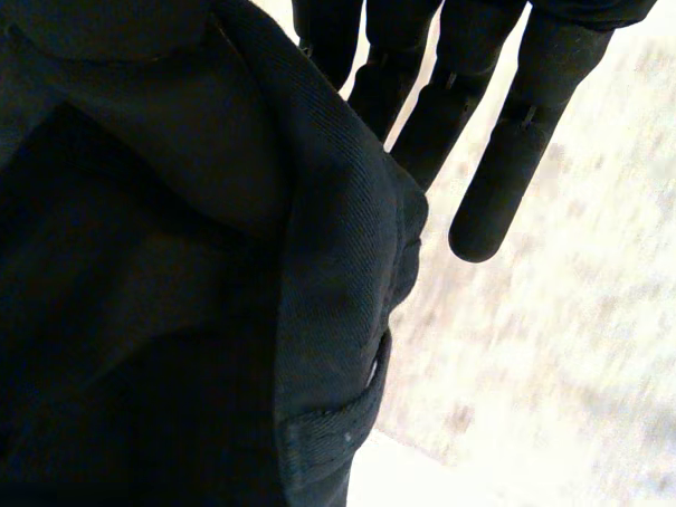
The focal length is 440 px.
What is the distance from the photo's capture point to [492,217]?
0.121 meters

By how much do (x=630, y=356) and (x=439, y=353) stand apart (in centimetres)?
20.2

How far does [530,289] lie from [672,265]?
0.453 ft

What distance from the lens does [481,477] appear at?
20.49 inches

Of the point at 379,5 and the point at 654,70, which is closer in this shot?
the point at 379,5

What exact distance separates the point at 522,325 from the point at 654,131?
248 millimetres

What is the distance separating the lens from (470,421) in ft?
1.728

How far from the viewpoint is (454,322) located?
0.537m

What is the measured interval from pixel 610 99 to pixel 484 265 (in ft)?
0.737

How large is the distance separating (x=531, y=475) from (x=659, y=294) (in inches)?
9.57

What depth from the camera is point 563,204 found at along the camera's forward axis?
489 millimetres

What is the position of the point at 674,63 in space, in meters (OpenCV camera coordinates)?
(0.348, -0.197, 0.447)

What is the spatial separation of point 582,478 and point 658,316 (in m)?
0.193

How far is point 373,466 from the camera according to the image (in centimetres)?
51.8

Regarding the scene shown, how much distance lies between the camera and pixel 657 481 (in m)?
0.450

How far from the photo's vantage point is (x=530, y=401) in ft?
1.642

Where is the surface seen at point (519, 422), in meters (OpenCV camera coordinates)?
(0.208, 0.194, 0.505)

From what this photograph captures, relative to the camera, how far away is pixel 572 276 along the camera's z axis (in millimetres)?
484

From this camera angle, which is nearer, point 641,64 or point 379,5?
point 379,5

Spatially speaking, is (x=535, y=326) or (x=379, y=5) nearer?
(x=379, y=5)

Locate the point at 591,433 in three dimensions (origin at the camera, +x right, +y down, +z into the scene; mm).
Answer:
(275, 195, 475)
